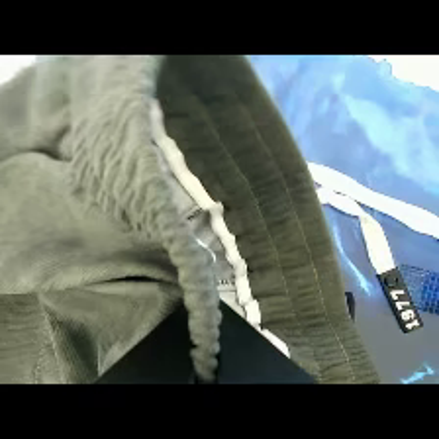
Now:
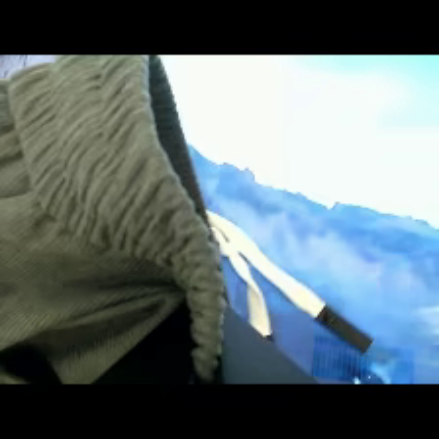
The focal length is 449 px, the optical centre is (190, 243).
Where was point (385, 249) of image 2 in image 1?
out of view
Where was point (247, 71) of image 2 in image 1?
out of view
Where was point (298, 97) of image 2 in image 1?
out of view
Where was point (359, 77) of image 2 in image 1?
out of view
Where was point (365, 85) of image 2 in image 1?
out of view
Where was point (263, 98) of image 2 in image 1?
out of view
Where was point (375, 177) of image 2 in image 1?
out of view
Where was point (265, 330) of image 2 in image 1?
[380, 248]
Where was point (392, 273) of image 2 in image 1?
out of view
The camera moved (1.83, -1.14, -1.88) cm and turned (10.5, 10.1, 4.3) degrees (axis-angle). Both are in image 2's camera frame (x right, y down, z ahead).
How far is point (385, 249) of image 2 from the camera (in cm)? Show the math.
Same point in image 1: out of view, so can't triangulate
Depth ≈ 33.4 cm
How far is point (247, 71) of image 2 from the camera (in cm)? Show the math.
Same point in image 1: out of view, so can't triangulate
Depth ≈ 36.6 cm
